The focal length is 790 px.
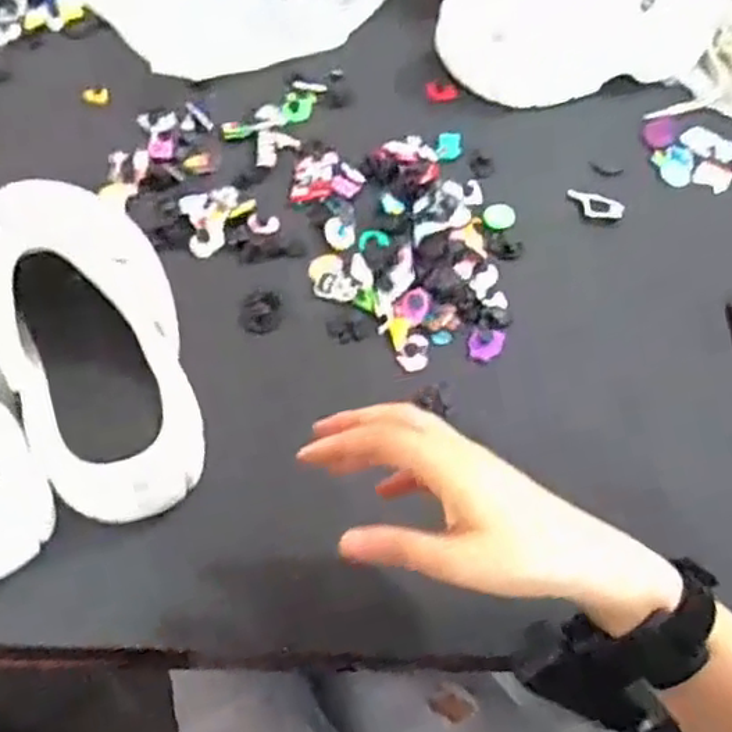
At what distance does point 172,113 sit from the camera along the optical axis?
0.731 meters

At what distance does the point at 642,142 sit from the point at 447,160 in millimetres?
175

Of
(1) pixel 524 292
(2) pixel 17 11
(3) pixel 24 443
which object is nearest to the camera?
(3) pixel 24 443

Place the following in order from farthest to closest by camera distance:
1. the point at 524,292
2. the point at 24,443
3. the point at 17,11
1. the point at 17,11
2. the point at 524,292
3. the point at 24,443

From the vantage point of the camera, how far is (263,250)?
0.632 meters

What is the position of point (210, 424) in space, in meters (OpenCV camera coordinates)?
(-0.104, 0.043, 0.534)

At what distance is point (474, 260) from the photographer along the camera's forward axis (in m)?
0.615

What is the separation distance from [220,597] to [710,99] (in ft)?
2.011

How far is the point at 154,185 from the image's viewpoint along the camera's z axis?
0.678 metres

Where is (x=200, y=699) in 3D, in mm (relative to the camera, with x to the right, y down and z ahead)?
(-133, 268, 601)

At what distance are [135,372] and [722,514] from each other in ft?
1.735

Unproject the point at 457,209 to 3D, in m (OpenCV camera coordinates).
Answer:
(0.074, -0.119, 0.656)

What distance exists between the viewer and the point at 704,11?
758 mm

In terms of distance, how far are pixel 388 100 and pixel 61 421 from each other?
434mm

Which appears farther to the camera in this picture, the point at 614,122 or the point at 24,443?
the point at 614,122

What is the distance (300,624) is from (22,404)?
0.209 meters

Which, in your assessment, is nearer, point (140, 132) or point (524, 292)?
point (524, 292)

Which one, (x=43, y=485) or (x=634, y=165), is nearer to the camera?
(x=43, y=485)

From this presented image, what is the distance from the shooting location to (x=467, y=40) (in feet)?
2.435

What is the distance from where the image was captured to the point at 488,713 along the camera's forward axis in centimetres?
58.8

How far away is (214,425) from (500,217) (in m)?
0.284

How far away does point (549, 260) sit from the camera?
634 millimetres

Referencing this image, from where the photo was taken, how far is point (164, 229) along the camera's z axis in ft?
2.108
